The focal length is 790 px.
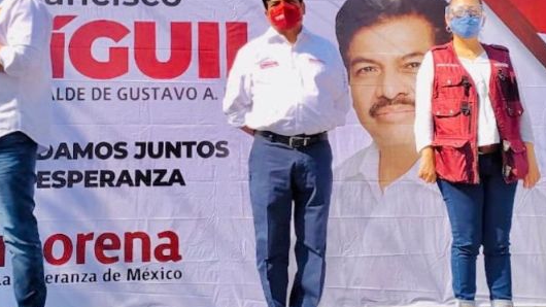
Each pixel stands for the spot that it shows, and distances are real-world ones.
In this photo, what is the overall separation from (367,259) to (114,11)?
7.13ft

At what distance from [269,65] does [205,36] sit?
1545 mm

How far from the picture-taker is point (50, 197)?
4.63m

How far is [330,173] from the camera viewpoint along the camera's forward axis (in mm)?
3483

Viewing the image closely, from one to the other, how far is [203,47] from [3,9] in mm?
1875

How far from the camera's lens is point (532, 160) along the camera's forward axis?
3.47m

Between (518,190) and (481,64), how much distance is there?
184 centimetres

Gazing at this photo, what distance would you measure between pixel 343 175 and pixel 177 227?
3.52ft

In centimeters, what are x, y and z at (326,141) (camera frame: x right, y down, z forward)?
(23, -5, 348)

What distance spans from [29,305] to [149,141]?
5.98ft

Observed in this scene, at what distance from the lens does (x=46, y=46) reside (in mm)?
3115

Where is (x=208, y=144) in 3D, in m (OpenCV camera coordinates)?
(-0.39, -0.05, 4.81)

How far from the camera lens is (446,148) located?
3353 millimetres

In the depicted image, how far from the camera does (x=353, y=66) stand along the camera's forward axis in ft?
16.6

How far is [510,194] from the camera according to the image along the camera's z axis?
341cm

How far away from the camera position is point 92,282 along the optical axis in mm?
4636

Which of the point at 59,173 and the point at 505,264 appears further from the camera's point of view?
the point at 59,173

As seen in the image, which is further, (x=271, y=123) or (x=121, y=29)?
(x=121, y=29)

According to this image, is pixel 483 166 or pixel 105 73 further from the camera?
pixel 105 73

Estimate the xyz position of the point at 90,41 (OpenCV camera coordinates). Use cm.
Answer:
(-112, -68, 478)

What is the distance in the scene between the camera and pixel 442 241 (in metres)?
5.01
